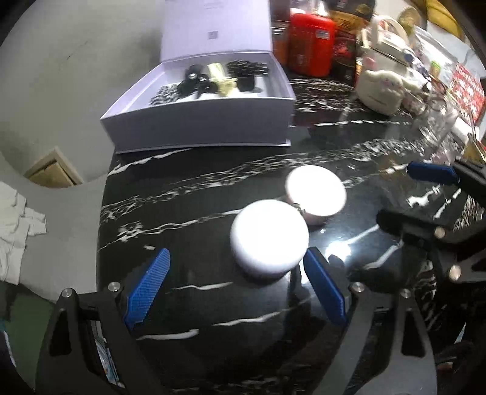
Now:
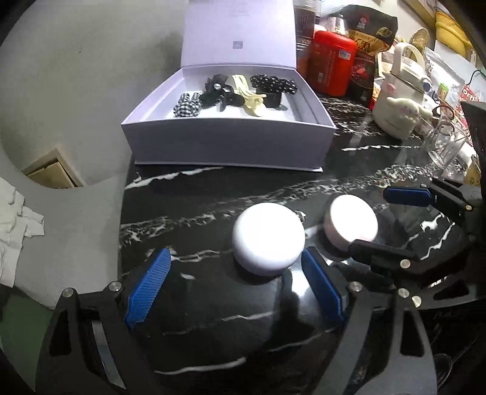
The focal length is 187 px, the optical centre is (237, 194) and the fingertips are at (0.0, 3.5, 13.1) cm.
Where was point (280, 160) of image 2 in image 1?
[245, 137]
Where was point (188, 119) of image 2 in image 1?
[160, 106]
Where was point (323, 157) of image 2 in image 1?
[287, 130]
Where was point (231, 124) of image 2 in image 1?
[198, 106]
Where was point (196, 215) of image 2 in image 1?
[162, 193]
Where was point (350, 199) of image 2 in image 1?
[313, 169]
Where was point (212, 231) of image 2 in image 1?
[174, 207]
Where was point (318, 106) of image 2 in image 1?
[284, 83]
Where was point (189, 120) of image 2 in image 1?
[162, 107]
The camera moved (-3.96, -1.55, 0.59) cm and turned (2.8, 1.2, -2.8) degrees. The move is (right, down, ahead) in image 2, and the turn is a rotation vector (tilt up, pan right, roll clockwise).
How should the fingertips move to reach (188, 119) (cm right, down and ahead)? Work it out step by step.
In image 1: (160, 106)
Lens distortion: too large to triangulate
Estimated depth ≈ 16.3 cm
Right of the camera ≈ -4.7 cm
Down from the camera ≈ -7.1 cm
Offset = (right, down, depth) - fingertips = (-4.7, -7.1, 16.3) - (0.0, 3.5, 13.1) = (-4.7, -10.6, 3.2) cm
Between the fingers? no
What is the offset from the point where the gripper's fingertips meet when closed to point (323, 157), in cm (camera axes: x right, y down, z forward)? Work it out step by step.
In image 1: (287, 130)
Lens distortion: too large to triangulate
Estimated depth ≈ 18.6 cm
Right of the camera ≈ 9.3 cm
Down from the camera ≈ -4.0 cm
Offset = (right, down, depth) - fingertips = (9.3, -4.0, 18.6) - (0.0, 3.5, 13.1) = (9.3, -7.5, 5.5) cm
Between the fingers? no
